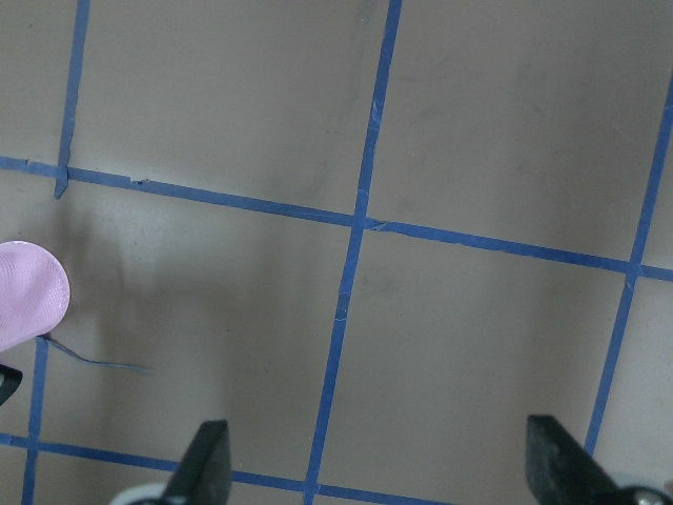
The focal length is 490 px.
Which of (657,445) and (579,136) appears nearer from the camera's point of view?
(579,136)

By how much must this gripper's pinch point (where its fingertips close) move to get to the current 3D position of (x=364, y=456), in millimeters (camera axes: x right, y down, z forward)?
(8, 124, 272)

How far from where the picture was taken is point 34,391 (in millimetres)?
419

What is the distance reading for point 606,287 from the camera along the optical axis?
16.40 inches

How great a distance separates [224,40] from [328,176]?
0.444 ft

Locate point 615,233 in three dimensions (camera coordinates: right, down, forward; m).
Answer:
(0.231, -0.014, 0.411)

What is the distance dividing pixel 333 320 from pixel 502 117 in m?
0.22

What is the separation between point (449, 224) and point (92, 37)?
32.6 centimetres

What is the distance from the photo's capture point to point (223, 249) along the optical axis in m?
0.41

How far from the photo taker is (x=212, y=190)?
1.318 feet

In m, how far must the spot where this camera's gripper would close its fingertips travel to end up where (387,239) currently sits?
0.26

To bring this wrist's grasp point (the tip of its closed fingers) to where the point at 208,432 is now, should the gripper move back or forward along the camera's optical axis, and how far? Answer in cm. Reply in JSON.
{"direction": "back", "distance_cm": 2.5}

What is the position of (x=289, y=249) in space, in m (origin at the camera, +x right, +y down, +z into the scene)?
(-0.045, 0.001, 0.408)

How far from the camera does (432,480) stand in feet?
1.43

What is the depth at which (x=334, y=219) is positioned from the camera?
0.41 meters

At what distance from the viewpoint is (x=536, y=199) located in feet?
1.33

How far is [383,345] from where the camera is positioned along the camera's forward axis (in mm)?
419

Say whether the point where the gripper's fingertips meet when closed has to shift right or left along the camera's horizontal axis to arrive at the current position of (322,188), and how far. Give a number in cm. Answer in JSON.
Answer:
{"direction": "left", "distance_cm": 2.8}

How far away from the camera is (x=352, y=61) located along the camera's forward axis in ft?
1.28

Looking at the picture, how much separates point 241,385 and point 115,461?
5.23 inches

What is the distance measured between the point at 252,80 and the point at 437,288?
230 mm

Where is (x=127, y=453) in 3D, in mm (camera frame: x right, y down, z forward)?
(-190, 181, 428)

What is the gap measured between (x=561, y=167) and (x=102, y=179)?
1.243 ft

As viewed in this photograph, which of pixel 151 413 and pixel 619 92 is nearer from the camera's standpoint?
pixel 619 92
